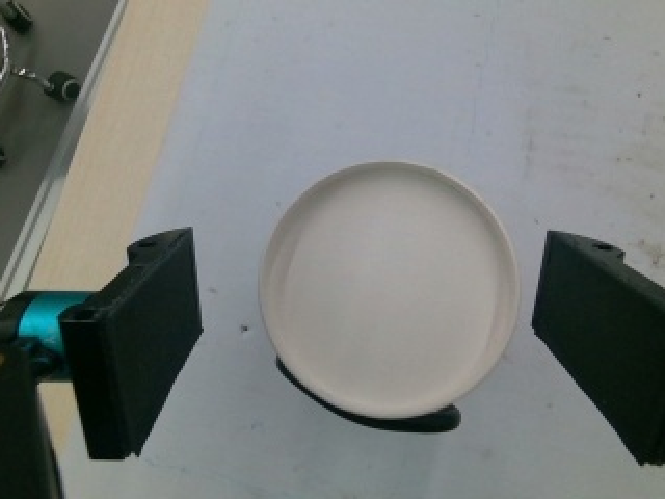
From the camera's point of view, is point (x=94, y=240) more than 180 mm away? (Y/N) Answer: Y
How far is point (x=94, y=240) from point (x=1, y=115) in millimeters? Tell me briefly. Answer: It's about 1010 mm.
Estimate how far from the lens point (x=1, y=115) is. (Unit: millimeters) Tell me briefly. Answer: It's 1059 mm away.
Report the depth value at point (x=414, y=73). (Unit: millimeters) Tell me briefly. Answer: 308 mm or so.
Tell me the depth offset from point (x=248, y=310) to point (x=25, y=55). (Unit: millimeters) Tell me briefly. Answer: Depth difference is 789 mm.
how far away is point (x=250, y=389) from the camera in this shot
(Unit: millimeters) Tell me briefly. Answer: Depth: 282 mm.
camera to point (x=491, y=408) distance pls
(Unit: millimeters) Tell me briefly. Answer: Around 271 mm.
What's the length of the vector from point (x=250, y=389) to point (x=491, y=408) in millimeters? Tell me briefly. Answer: 147 mm
